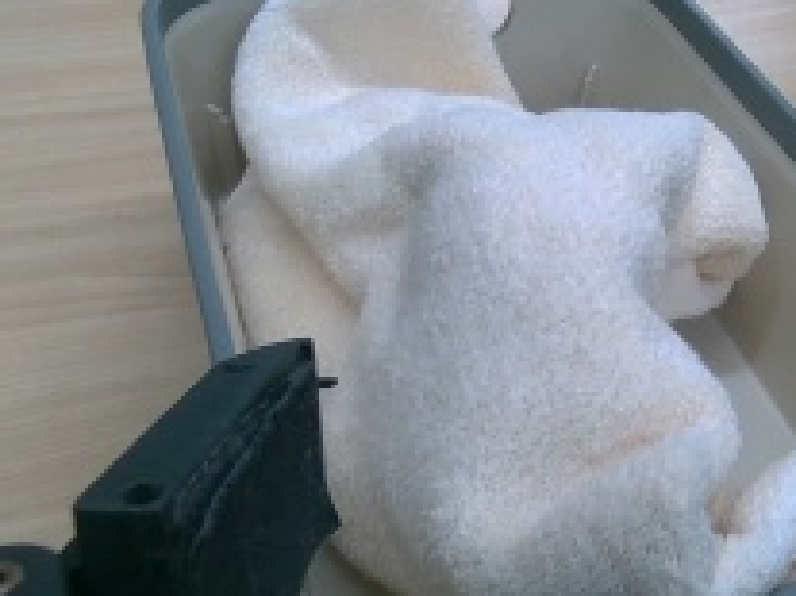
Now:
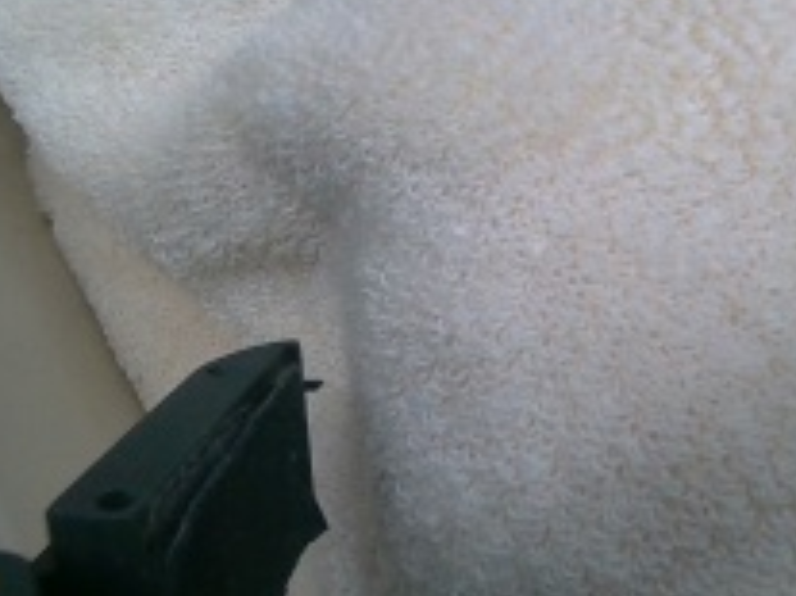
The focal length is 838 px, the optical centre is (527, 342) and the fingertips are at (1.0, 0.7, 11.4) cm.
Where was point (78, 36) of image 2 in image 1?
[306, 134]
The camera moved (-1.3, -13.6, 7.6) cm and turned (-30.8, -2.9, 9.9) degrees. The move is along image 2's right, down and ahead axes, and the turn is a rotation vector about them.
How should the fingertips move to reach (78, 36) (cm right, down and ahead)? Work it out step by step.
In image 1: (306, 134)
Lens distortion: small
Without the rotation = (306, 134) rotated by (30.8, 2.9, -9.9) degrees = (194, -414)
Disparity in y = -414 - 36 = -450 px
Pixels from centre = -414 - 342 = -756 px
Depth = (focal length × move down - pixels from centre × move ahead) / disparity = (838 × (-13.6) - (-756) × 7.6) / (-450) = (-11396.8 - (-5745.6)) / (-450) = -5651.2 / (-450) = 12.6 cm
Right of the camera = (x - centre x) × depth / focal length = (78 - 527) × 12.6 / 838 = -6.8 cm
Down from the camera = (y - centre y) × depth / focal length = (36 - 342) × 12.6 / 838 = -4.6 cm
Offset = (right, down, depth) - fingertips = (-6.8, -4.6, 12.6) - (1.0, 0.7, 11.4) = (-7.8, -5.3, 1.2) cm
Would closing now pinch that exact spot? no
